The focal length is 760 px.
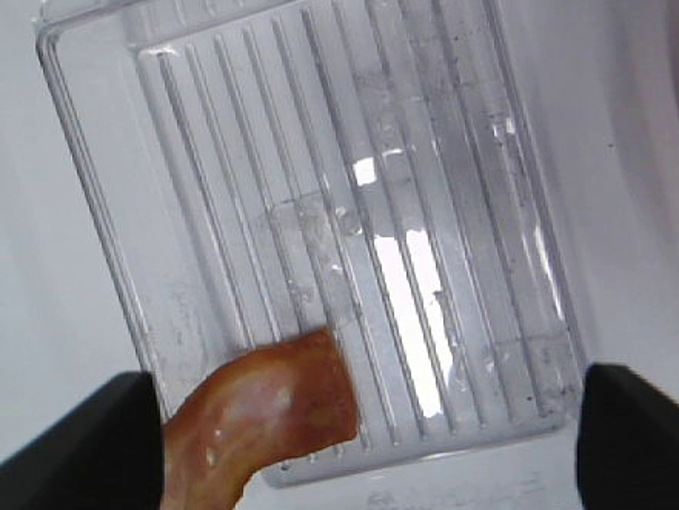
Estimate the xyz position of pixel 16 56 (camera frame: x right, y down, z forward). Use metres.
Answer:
(-0.119, -0.073, 0.284)

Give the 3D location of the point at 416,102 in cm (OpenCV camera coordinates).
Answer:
(2.7, -5.3, 26.1)

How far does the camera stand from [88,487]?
0.094m

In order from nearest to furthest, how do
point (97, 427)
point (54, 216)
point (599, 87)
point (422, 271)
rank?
point (97, 427)
point (599, 87)
point (422, 271)
point (54, 216)

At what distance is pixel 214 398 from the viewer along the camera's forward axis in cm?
27.0

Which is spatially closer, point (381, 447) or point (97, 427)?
point (97, 427)

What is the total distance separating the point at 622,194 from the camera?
25.6 centimetres

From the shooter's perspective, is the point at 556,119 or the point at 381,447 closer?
the point at 556,119

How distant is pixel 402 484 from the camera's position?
290 millimetres

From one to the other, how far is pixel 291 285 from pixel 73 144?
0.097 m

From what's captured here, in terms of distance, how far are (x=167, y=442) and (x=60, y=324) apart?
8.7cm

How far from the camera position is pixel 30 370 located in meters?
0.308

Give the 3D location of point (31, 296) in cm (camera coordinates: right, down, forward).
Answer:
(-11.9, 1.6, 30.1)

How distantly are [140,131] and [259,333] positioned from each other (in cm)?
8.6

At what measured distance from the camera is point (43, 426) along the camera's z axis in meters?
0.311

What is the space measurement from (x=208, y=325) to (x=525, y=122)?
13.8 centimetres

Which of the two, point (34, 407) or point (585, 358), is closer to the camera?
point (585, 358)

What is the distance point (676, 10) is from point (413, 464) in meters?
0.183

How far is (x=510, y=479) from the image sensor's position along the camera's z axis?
0.282 metres

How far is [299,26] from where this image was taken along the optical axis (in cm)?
26.3

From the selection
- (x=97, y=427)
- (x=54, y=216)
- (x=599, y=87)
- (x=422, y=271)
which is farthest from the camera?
(x=54, y=216)

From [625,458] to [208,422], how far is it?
7.19 inches

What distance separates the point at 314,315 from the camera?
283 mm
